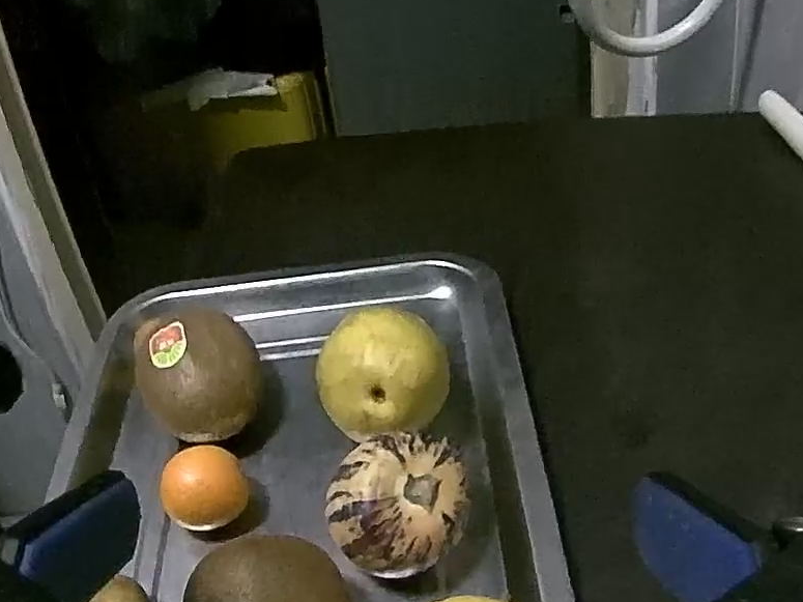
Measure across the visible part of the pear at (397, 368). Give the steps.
Real size ≈ 5.5 cm
Opposite edges: (315, 383), (448, 360)
Size in the image = √((448 − 315)² + (383 − 360)²) = 135 px
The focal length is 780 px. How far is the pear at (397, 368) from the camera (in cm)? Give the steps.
Depth = focal length × real size / size in the image = 780 × 5.5 / 135 = 31.8 cm
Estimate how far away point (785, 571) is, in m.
0.077
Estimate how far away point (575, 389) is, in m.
0.347
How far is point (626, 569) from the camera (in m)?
0.269
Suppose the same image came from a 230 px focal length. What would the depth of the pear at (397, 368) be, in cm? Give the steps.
Depth = focal length × real size / size in the image = 230 × 5.5 / 135 = 9.4 cm
